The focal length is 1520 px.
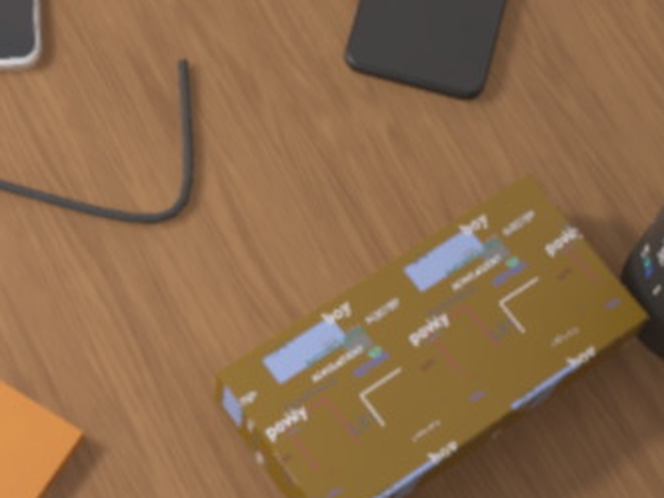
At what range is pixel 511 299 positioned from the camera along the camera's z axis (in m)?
0.690

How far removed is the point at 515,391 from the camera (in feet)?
2.203

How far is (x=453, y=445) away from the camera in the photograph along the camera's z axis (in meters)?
0.658

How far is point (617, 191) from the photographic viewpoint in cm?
76.1

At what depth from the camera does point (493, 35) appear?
78.2 cm

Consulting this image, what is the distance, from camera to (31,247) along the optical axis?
0.717 meters

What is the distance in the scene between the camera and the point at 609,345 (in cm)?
68.6
